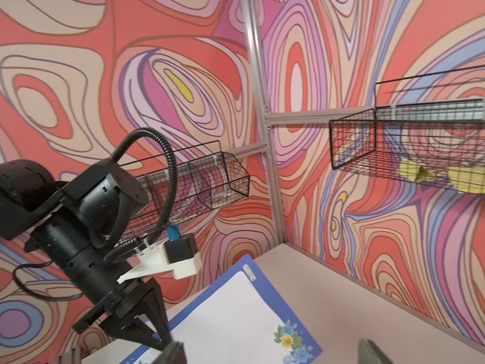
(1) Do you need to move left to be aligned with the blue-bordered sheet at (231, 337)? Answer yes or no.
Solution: Yes.
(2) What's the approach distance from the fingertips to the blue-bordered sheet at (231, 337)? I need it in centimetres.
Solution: 16.8 cm.
